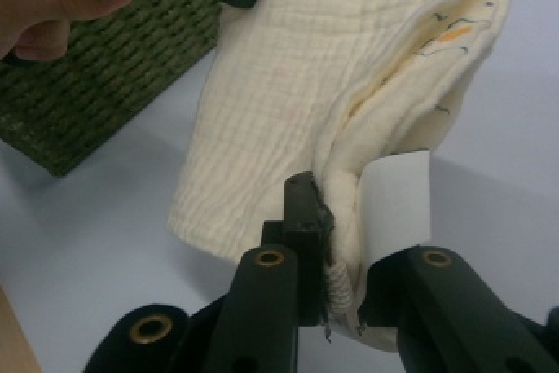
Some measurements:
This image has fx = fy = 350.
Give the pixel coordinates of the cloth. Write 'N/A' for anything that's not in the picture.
281,90

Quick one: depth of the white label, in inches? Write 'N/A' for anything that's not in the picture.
3.1

